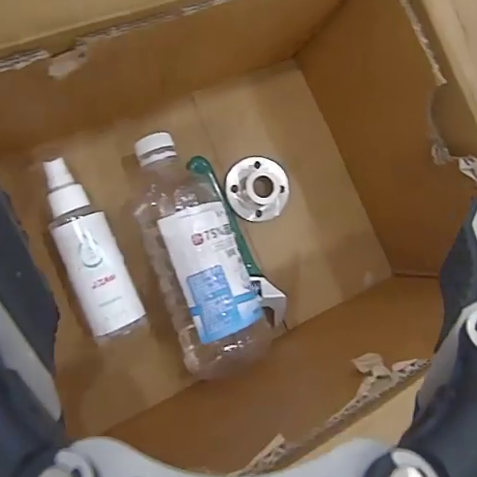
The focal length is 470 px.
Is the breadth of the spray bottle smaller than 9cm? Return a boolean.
True
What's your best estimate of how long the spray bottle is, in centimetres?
~13.9cm
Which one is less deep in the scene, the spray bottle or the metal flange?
The spray bottle
